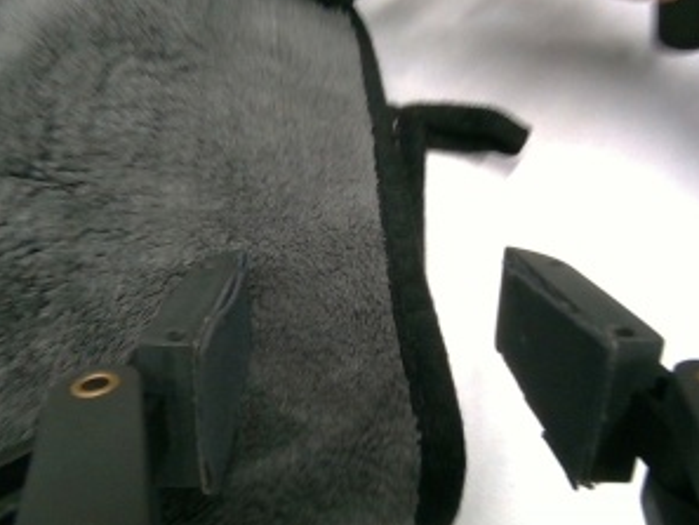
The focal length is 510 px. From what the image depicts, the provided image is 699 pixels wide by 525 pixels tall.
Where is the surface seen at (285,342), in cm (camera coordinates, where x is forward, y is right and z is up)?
(9.6, -1.2, -1.5)

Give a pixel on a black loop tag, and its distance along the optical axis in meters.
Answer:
[460, 123], 0.162 meters

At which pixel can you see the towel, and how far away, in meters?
(60, 154), 0.110 meters

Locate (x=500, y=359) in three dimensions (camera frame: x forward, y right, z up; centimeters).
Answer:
(14.1, 4.1, -2.6)

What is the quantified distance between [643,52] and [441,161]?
0.12 meters

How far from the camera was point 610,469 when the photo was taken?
75 mm

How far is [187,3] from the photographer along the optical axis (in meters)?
0.14

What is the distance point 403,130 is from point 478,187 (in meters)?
0.04

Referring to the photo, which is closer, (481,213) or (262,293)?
(262,293)

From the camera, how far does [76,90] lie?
117mm

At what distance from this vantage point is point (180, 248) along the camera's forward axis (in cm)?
10.0

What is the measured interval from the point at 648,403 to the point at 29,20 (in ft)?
0.50

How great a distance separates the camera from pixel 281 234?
0.372 feet

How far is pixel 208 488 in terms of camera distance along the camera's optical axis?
2.70 inches

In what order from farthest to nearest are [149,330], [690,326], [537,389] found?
1. [690,326]
2. [537,389]
3. [149,330]

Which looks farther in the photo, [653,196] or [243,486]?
[653,196]

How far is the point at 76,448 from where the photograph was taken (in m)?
0.05

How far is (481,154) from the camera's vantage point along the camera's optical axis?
171mm

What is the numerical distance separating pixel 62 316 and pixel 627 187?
176 mm
